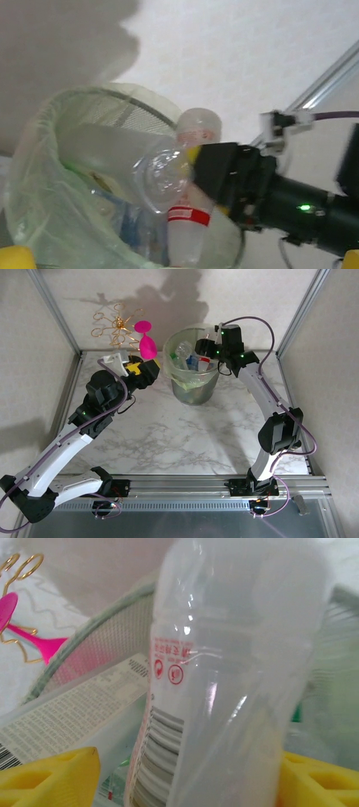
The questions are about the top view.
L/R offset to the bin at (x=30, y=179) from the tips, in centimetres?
left by 12.9

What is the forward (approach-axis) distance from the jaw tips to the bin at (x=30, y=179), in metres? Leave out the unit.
0.160

